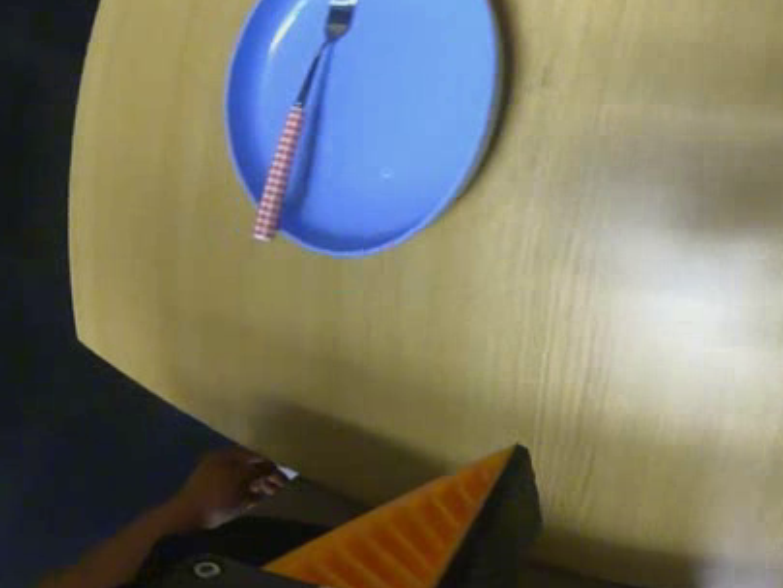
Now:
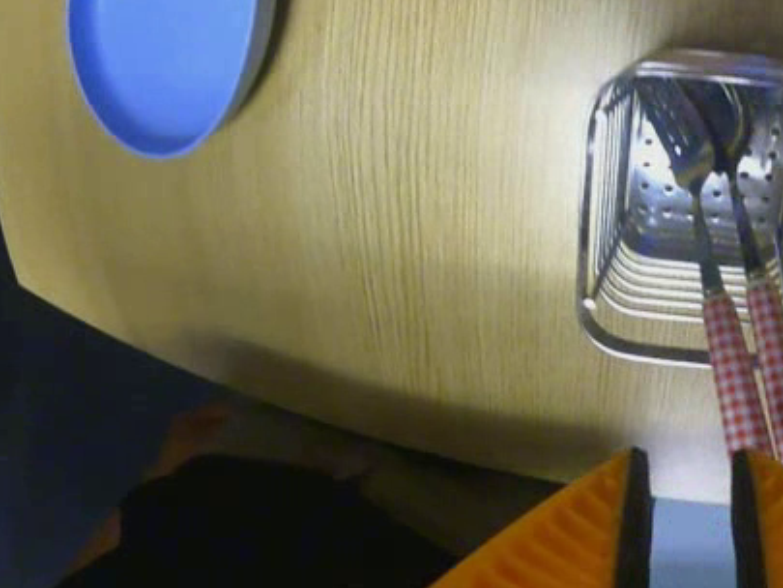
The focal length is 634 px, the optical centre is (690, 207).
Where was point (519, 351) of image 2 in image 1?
[684, 478]
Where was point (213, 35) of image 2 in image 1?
[404, 145]
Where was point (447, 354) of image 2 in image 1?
[607, 480]
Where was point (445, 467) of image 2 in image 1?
[569, 586]
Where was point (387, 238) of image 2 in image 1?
[570, 367]
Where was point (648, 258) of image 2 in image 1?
out of view
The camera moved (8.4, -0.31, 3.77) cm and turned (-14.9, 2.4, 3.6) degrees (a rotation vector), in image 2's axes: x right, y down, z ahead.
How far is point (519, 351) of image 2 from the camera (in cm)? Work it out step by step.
In image 1: (684, 478)
Lens distortion: too large to triangulate
Depth by eye ≈ 33.1 cm
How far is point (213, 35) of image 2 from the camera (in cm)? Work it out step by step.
In image 1: (404, 145)
Lens distortion: too large to triangulate
Depth by eye ≈ 26.4 cm
